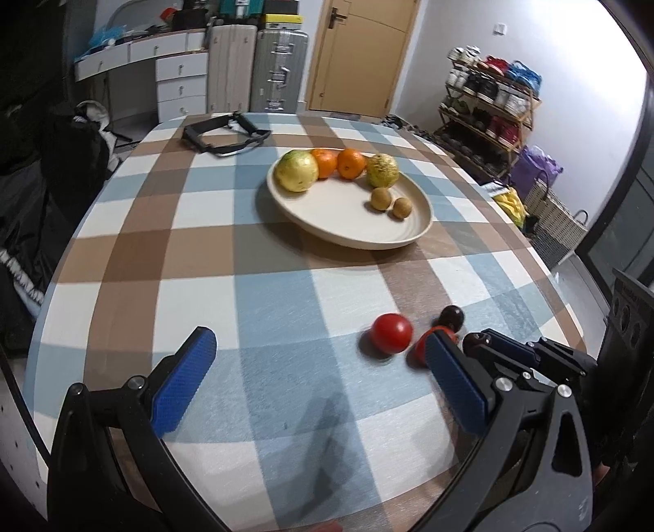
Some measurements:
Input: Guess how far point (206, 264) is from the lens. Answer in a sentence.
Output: Looking through the camera, point (206, 264) is about 7.9 inches away.
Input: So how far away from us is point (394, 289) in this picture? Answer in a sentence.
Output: In camera coordinates, point (394, 289) has a depth of 8.6 inches.
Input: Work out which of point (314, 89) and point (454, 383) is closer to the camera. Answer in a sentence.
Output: In this photo, of point (314, 89) and point (454, 383), the one closer to the camera is point (454, 383).
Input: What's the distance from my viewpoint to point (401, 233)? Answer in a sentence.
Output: Measured from the camera, point (401, 233) is 10.7 inches away.
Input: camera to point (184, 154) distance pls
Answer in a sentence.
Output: From the lens, point (184, 154) is about 12.9 inches away.
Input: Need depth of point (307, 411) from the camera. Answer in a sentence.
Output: Seen from the camera, point (307, 411) lies at a depth of 5.4 inches.
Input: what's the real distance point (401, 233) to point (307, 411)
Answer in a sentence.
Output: Measured in 3D, the distance from point (401, 233) to point (307, 411) is 8.2 inches.
